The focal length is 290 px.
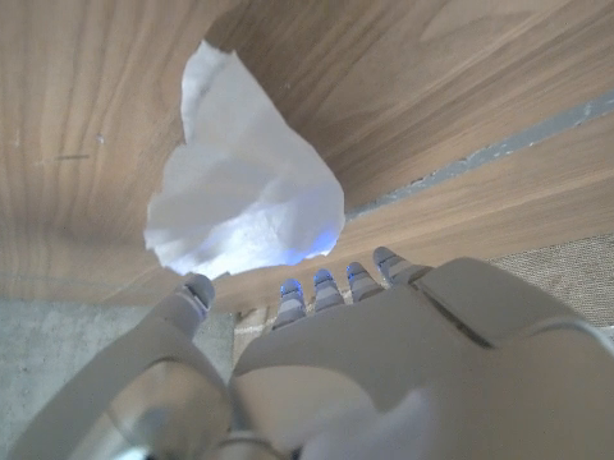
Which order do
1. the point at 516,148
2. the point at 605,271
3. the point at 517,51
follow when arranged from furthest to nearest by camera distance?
the point at 605,271 → the point at 516,148 → the point at 517,51

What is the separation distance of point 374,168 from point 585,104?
0.11 meters

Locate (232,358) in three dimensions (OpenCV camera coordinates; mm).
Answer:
(-210, 333, 803)

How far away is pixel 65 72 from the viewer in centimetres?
12.4

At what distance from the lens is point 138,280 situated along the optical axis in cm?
46.1

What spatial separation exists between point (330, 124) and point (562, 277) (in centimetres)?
37.0

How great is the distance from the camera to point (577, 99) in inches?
5.54

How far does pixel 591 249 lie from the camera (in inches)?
12.96

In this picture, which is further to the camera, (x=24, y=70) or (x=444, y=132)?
(x=444, y=132)

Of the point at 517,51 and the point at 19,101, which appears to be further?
the point at 19,101

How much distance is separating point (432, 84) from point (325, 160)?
72 mm

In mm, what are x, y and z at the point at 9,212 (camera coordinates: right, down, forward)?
(-243, -13, 239)

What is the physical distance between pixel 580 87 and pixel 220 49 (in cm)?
16.4

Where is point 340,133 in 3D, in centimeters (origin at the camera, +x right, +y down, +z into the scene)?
(1.9, -5.0, 16.1)

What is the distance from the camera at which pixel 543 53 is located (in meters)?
0.12

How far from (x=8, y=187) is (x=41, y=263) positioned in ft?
0.70

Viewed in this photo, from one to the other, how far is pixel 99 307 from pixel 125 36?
2.208 feet

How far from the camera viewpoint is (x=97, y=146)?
0.17 m

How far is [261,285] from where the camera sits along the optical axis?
52.9 centimetres

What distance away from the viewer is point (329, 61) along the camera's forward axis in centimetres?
12.1

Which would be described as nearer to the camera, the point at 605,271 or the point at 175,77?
the point at 175,77

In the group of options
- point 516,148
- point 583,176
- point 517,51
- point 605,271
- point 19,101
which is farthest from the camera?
point 605,271

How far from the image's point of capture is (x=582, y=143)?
17.1 cm
